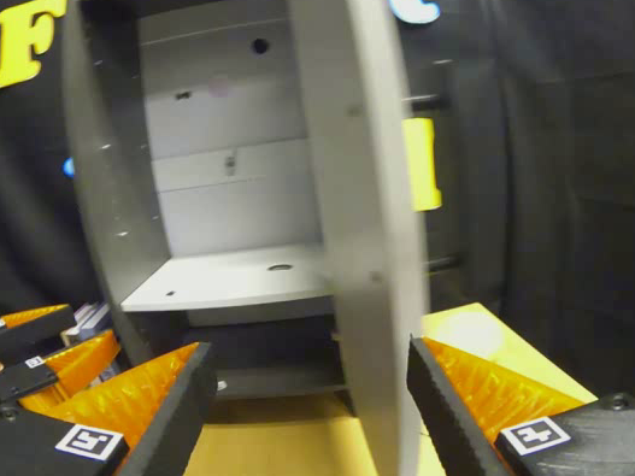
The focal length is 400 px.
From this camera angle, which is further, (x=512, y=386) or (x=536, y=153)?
(x=536, y=153)

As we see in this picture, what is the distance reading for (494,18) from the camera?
946 mm

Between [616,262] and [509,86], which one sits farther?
[509,86]

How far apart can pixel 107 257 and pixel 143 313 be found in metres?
0.16

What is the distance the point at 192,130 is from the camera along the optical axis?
2.317 feet

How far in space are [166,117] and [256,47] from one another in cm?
24.3

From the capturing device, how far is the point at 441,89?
0.99 meters

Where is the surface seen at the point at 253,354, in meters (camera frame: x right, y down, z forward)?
(-0.125, 0.271, 0.740)

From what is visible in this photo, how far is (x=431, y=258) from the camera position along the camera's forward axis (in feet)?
3.63

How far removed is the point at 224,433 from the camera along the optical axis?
2.001ft

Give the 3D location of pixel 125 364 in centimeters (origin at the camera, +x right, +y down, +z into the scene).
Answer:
(-36.4, 29.6, 65.3)

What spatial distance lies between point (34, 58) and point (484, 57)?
132.3 centimetres

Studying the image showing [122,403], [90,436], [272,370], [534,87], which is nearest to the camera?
[90,436]

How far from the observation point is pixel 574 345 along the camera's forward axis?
0.90 meters

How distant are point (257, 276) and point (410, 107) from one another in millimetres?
708

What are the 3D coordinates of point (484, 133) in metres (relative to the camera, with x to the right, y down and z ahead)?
(0.502, -0.335, 1.026)

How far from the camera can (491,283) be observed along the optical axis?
44.82 inches

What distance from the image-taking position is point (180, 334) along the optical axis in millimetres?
784

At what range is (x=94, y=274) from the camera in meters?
0.83

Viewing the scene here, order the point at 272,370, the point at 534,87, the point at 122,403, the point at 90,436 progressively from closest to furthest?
the point at 90,436 < the point at 122,403 < the point at 272,370 < the point at 534,87

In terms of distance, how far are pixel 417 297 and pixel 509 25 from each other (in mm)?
1197

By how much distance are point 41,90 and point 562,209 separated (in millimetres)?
1443

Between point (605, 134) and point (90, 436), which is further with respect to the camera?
point (605, 134)
